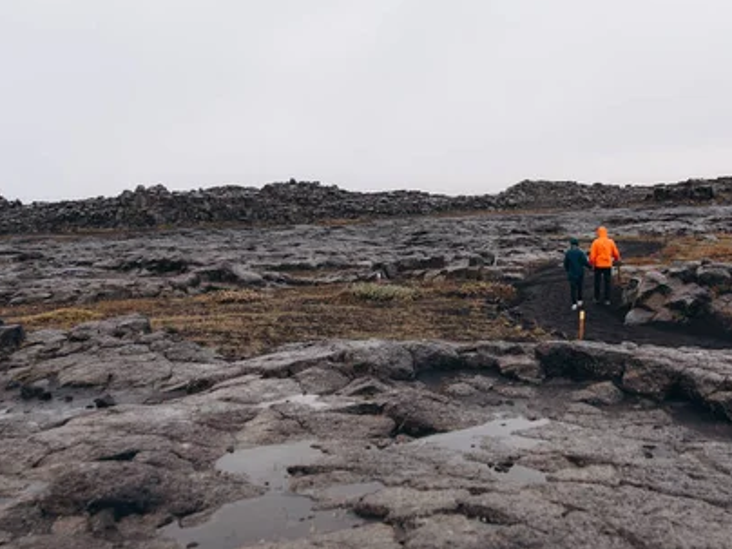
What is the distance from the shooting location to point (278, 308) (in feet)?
86.9

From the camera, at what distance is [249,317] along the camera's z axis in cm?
2377

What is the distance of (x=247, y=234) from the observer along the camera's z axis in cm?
6773

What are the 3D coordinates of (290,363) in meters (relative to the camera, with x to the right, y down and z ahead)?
(-1.86, 2.24, 15.46)

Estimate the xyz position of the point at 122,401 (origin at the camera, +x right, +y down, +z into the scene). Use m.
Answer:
(-5.50, 2.89, 14.25)

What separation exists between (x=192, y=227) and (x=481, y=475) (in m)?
73.1

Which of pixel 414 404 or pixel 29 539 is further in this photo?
pixel 414 404

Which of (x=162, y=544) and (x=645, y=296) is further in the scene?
(x=645, y=296)

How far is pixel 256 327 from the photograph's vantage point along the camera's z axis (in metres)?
21.8

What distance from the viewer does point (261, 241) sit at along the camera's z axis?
58.2 meters

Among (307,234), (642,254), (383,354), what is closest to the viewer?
(383,354)

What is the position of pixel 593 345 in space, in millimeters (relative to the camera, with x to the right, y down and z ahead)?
(5897, 1836, 15385)

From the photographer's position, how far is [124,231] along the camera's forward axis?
247 ft

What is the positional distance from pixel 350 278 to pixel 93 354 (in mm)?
18660

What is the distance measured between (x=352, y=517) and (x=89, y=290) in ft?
93.0

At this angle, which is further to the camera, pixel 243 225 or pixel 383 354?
pixel 243 225

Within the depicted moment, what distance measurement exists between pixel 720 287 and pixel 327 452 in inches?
731

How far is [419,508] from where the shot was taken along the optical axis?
8101 millimetres

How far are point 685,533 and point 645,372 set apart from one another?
685 cm

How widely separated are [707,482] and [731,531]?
63.0 inches

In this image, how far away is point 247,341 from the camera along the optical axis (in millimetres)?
19647

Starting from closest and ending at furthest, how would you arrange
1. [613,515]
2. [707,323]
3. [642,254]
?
[613,515] → [707,323] → [642,254]

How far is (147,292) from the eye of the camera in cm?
3287
